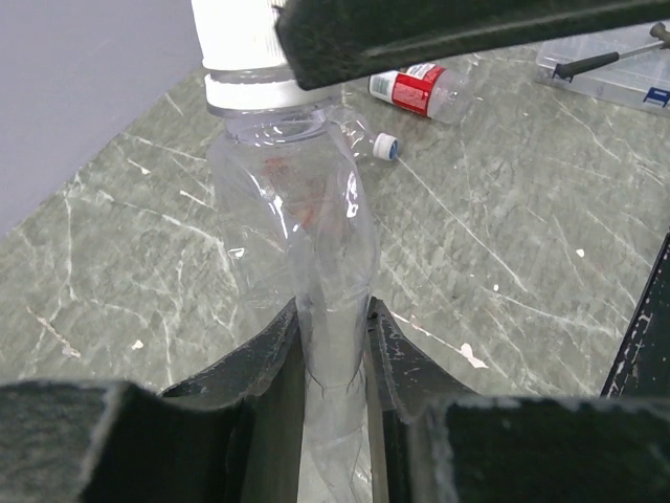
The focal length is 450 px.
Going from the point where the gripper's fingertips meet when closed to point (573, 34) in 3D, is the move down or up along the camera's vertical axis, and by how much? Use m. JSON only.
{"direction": "up", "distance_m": 0.053}

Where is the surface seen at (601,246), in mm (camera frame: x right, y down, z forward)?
(300, -5, 491)

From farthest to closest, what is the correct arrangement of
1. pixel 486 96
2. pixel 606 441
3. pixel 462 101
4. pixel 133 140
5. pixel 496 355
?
1. pixel 133 140
2. pixel 486 96
3. pixel 462 101
4. pixel 496 355
5. pixel 606 441

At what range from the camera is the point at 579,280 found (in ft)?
1.56

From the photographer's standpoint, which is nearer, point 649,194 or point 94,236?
point 649,194

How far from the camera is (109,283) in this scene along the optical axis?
552mm

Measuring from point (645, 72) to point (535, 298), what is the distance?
350 millimetres

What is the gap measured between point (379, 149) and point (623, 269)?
0.31 meters

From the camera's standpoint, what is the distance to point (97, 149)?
670 millimetres

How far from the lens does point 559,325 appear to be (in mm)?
455

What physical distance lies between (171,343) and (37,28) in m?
0.40

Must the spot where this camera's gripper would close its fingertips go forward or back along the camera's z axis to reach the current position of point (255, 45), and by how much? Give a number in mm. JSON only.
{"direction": "back", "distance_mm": 53}

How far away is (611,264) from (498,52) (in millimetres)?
371

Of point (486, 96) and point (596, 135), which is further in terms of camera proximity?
point (486, 96)

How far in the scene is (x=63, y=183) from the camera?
645 millimetres

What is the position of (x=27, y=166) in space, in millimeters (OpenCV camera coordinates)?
(-398, -111, 604)

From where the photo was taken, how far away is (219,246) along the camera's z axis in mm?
558

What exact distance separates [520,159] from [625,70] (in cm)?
18.8

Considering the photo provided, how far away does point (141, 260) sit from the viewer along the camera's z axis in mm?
563

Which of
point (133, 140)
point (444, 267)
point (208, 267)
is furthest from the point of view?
point (133, 140)

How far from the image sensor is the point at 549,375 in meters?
0.43

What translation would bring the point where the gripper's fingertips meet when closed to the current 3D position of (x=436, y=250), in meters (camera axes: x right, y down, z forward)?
(0.115, -0.019, 0.368)

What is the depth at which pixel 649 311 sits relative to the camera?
44.7 centimetres

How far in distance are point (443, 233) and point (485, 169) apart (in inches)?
4.37

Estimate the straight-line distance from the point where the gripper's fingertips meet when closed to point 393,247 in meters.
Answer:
0.38

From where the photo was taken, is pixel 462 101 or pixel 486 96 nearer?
pixel 462 101

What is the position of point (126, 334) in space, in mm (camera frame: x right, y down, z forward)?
(-233, 93, 516)
